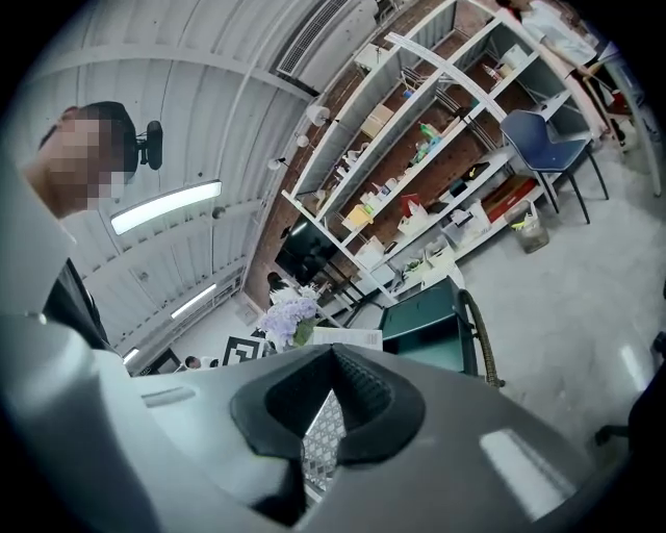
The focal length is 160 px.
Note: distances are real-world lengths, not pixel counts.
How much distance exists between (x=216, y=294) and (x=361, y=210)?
4508 millimetres

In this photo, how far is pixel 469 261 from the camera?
4.127ft

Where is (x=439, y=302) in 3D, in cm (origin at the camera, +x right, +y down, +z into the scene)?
(26.3, 8.7, 34.2)

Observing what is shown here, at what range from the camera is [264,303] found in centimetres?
481.8

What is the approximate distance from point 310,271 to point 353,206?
3.833 feet

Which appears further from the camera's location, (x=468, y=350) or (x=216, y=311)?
(x=216, y=311)

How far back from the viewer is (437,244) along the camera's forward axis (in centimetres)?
151.5

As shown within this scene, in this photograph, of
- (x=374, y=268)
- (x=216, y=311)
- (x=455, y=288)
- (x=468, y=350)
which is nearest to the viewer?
(x=468, y=350)

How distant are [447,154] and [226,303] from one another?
6.347 m

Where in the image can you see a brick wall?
(476,148)

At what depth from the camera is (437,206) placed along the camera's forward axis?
1.288 meters

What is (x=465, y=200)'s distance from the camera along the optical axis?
1.139 metres

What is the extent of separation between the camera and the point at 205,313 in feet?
12.291

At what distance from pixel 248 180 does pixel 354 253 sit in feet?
6.948

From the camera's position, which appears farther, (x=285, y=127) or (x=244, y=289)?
(x=244, y=289)

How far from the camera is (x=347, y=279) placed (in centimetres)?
223.8

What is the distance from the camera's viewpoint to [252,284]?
459.1 centimetres

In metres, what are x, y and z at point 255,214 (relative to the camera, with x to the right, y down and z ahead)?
(-1.645, -1.105, 3.051)
